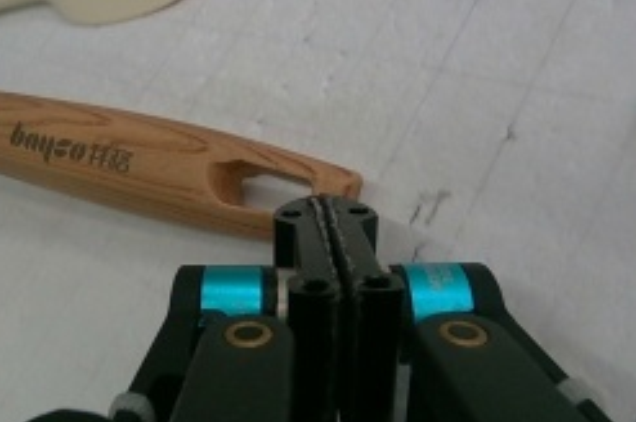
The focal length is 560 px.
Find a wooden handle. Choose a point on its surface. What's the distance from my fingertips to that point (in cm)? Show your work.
Where the fingertips would meet: at (307, 255), depth ~ 11.2 cm
Wooden handle: at (158, 165), depth ~ 12.4 cm
Forward = object depth - fingertip depth = 12.4 - 11.2 = 1.2 cm
Right of the fingertips ~ -3.2 cm
Down from the fingertips ~ -1.9 cm
Straight-line distance = sqrt(forward**2 + right**2 + down**2) = sqrt(1.2**2 + (-3.2)**2 + (-1.9)**2) = 3.9 cm
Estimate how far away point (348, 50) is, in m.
0.14
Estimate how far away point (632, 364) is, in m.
0.09
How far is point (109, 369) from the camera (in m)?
0.12
